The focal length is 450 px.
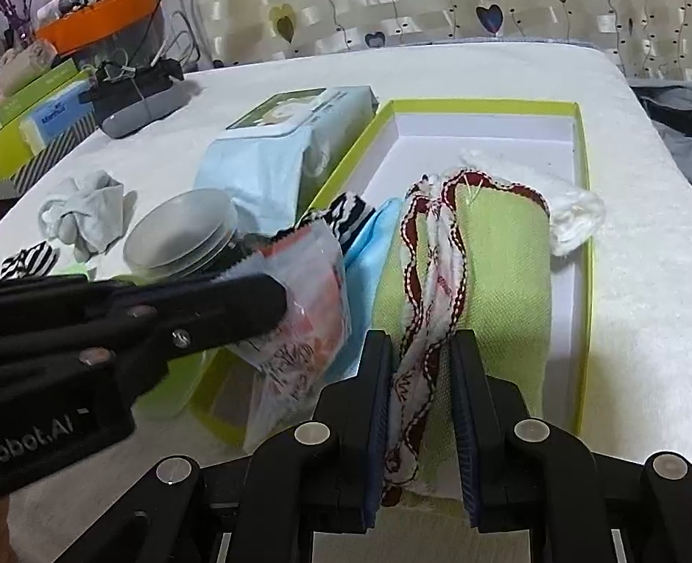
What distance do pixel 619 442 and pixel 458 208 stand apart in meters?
0.117

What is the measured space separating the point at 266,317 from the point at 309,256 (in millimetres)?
27

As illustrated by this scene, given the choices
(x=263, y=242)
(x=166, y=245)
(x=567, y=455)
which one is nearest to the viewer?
(x=567, y=455)

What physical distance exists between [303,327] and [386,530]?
8.6 cm

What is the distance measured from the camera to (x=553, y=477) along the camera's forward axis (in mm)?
65

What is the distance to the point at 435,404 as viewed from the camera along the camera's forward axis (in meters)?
0.119

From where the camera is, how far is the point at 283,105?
305 mm

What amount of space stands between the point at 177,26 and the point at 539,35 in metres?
0.766

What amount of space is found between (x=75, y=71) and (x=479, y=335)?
886mm

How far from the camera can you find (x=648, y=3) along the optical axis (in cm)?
52.9

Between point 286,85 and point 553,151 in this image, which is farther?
point 286,85

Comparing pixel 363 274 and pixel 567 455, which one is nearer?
pixel 567 455

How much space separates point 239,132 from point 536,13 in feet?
1.978

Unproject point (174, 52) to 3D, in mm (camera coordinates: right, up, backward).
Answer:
(-410, 499, -885)

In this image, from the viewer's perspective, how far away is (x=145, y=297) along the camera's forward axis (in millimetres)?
121

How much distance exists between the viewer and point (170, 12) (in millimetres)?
834

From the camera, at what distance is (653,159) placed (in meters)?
0.269

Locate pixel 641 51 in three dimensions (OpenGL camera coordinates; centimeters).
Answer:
(50.7, 39.6, -59.0)

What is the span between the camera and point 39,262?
1.145 feet

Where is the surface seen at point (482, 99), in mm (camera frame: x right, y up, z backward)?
(102, 138, -315)

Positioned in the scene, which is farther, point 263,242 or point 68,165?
point 68,165

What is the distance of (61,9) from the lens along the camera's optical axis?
0.701 m

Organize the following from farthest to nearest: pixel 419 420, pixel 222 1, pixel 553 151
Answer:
pixel 222 1 → pixel 553 151 → pixel 419 420
